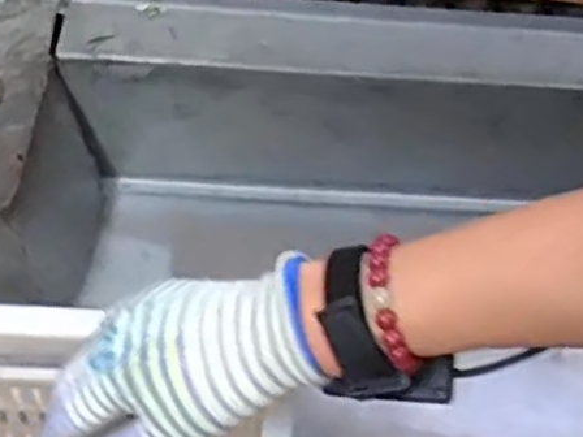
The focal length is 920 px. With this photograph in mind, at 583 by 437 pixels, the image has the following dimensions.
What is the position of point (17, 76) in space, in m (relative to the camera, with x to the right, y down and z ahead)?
(-0.239, -0.125, 0.793)

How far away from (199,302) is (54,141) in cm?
41.8

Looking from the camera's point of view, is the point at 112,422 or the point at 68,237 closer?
the point at 112,422

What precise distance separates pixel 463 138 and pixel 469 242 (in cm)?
46.4

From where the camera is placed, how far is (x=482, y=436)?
0.82 metres

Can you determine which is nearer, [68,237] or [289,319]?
[289,319]

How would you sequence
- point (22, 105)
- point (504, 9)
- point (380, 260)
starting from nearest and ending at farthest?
point (380, 260), point (22, 105), point (504, 9)

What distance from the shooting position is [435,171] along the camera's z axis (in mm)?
891

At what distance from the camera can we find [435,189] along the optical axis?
0.90 meters

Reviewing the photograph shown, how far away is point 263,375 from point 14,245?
36.0 centimetres

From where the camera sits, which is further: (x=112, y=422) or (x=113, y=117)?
(x=113, y=117)

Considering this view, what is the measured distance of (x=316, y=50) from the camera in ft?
2.74

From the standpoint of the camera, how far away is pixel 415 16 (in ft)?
2.76

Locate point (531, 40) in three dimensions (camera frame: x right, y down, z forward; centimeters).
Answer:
(22.0, -16.3, 83.3)

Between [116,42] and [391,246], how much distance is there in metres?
0.45

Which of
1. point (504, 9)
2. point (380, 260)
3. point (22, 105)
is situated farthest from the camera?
point (504, 9)

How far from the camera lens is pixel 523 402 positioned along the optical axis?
0.84 m

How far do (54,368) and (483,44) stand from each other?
0.49 metres

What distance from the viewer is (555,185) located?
88.5 cm

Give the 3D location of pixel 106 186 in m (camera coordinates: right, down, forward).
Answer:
(-0.187, -0.033, 0.925)

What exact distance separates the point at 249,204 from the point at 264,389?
0.47 metres

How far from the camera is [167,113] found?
2.836 ft

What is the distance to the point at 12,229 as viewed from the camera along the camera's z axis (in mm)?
732
